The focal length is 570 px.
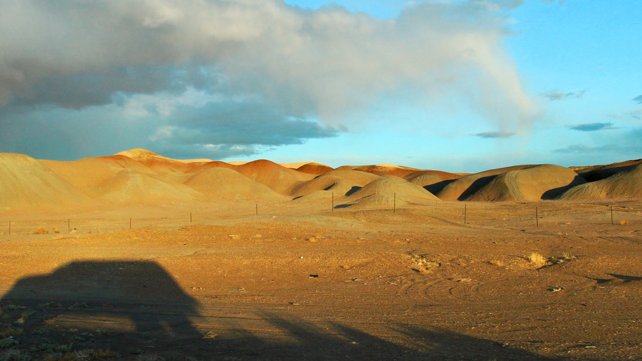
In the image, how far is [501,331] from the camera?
11.4 meters

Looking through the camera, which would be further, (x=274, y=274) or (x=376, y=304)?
(x=274, y=274)

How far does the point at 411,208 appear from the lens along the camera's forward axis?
5570 cm

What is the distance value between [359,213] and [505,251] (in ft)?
85.2

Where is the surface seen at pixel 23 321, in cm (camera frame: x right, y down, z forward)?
(-641, 303, 1178)

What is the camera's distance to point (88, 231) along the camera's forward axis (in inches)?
1494

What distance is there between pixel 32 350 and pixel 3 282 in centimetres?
1019

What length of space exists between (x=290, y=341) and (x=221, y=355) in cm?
155

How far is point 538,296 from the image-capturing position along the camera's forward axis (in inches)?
602

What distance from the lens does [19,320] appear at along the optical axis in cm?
1187

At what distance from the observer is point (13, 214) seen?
2379 inches

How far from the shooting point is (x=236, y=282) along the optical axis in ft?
60.1

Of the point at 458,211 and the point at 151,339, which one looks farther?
the point at 458,211

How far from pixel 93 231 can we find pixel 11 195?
35.8 metres

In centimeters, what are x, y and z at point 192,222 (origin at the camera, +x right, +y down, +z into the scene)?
(-1041, 344, 4544)

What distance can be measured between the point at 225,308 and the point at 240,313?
91 cm

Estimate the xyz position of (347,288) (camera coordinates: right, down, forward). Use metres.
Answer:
(0.78, 3.31, 17.13)

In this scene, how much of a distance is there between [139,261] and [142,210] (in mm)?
47967

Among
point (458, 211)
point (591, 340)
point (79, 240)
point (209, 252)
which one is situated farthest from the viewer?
point (458, 211)

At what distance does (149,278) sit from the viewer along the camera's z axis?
18948mm

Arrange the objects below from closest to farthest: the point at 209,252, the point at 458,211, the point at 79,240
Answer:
the point at 209,252 → the point at 79,240 → the point at 458,211

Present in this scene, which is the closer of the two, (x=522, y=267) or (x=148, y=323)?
(x=148, y=323)

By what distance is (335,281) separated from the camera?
18.4 m
